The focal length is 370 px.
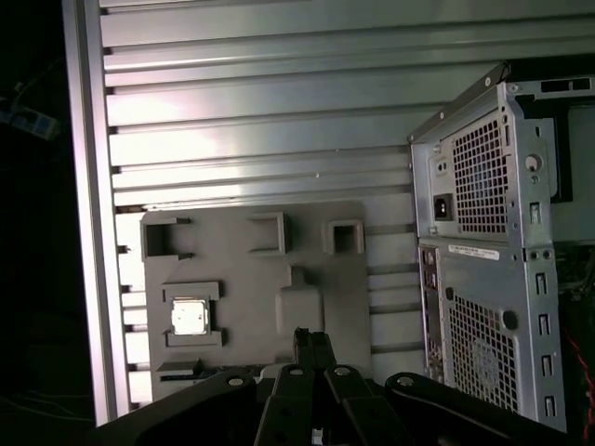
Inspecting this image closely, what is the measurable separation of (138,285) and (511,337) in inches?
12.78

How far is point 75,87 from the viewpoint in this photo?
0.365 m

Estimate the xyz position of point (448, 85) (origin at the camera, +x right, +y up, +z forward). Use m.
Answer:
(0.153, 0.144, 0.365)

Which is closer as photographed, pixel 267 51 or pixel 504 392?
pixel 504 392

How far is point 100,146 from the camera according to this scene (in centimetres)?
36.7

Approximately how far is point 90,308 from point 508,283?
1.202 feet

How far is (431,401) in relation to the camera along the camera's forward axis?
0.314ft

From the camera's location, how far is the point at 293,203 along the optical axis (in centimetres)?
36.4

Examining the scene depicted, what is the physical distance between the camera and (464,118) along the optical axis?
0.261 meters

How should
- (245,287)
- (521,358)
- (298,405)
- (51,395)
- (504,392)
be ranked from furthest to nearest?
(51,395)
(245,287)
(504,392)
(521,358)
(298,405)

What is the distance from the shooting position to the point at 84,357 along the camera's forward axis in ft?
3.978

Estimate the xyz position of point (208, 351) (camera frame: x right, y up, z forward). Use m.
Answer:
(-0.086, -0.120, 0.362)

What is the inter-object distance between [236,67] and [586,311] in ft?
1.366

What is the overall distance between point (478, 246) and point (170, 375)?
283 mm

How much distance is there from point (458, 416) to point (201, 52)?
1.246 feet

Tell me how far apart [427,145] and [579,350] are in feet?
0.813

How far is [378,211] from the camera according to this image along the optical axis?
1.204 ft

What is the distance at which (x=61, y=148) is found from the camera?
1.204m

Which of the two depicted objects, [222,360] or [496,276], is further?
[222,360]

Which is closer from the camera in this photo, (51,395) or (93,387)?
(93,387)

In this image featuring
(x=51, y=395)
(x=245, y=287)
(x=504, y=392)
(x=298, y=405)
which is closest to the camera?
(x=298, y=405)

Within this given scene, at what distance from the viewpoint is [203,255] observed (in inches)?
14.22

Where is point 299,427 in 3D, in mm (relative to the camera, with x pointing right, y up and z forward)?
(1, -44, 82)
